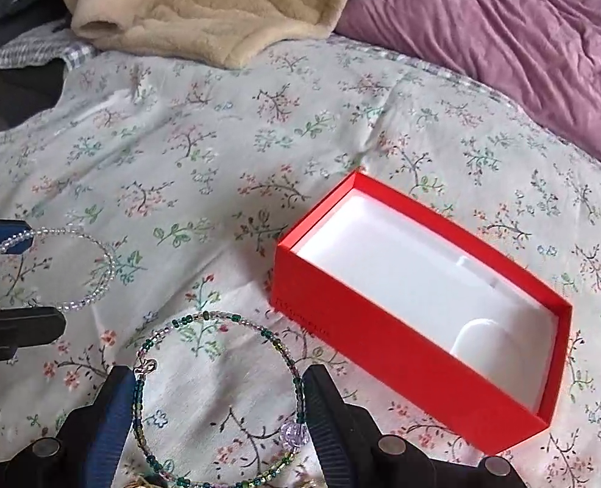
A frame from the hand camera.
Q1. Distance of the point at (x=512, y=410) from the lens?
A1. About 15.5 cm.

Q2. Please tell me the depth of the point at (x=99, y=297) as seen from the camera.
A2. Estimated at 21.8 cm.

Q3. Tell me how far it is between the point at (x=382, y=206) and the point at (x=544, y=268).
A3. It's about 17.5 cm.

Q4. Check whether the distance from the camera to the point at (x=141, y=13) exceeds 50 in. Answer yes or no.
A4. No

